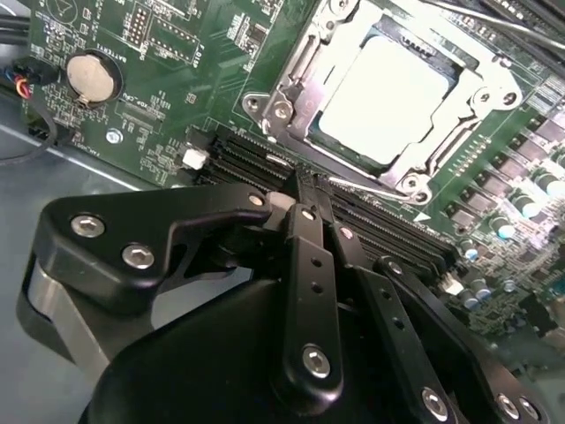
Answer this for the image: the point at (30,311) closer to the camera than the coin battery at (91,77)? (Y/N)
Y.

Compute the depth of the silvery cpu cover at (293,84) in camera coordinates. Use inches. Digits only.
5.6

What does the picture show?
A black robotic gripper reaches over a green computer motherboard with a shiny CPU socket, dark memory slots and a coin battery.

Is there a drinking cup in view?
No, there is no drinking cup in view.

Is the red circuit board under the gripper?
The circuit board is green, not red.

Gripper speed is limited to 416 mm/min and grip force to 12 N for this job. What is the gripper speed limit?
The gripper speed limit is 416 mm/min.

